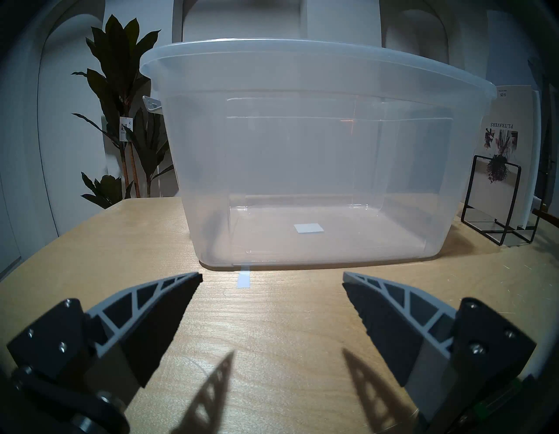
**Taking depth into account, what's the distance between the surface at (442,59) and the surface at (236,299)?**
Estimated: 2.290 metres.

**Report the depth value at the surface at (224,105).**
It's 0.176 metres away.

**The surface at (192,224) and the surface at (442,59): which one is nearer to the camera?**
The surface at (192,224).

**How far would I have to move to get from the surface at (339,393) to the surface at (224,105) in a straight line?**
That's roughly 0.233 metres.

